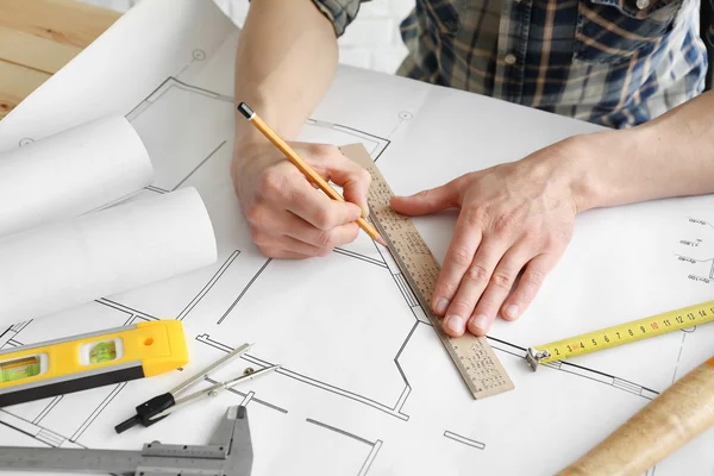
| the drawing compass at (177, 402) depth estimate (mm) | 801 |
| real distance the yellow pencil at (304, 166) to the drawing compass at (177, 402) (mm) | 208 |
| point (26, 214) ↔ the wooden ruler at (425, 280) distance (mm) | 319 |
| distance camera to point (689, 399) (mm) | 794 |
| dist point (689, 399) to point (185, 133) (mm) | 496 |
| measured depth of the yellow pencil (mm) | 878 |
